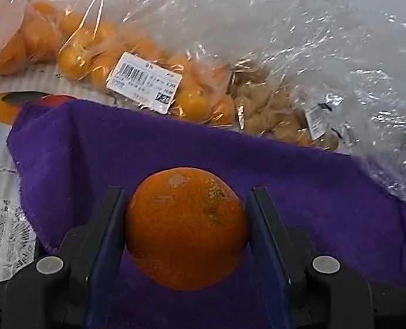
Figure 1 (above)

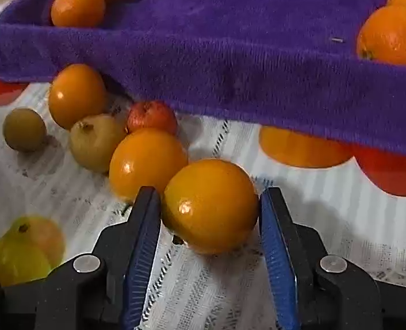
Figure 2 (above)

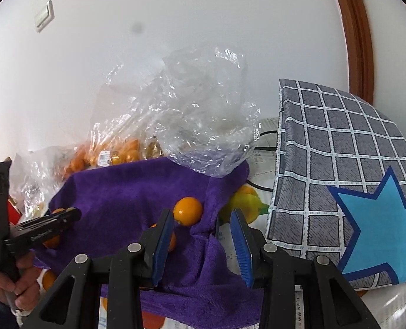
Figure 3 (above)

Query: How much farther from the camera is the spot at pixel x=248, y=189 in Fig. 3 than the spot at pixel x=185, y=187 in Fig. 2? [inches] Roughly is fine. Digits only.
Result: 5
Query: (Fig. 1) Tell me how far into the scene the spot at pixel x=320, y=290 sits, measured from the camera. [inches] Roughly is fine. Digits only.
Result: 3
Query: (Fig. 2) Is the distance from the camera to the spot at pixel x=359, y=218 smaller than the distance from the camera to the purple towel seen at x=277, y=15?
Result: Yep
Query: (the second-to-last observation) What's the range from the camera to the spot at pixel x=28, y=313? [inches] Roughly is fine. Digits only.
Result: 3
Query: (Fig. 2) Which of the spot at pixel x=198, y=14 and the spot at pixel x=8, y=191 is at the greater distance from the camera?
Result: spot at pixel x=198, y=14
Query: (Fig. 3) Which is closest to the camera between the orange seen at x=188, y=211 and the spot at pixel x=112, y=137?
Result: orange seen at x=188, y=211
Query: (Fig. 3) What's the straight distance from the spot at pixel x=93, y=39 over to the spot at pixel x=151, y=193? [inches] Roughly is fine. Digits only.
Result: 17
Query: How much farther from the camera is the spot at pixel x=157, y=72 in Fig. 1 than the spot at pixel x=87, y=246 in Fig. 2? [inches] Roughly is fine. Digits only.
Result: 6
